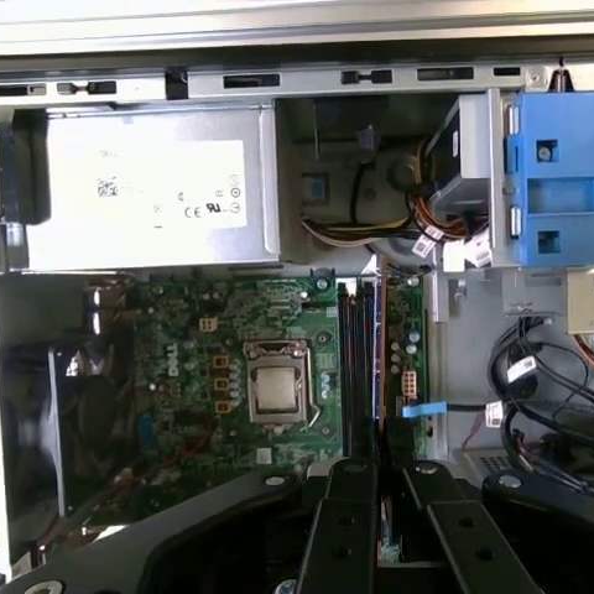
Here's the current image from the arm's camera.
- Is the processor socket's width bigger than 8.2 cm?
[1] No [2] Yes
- [1]
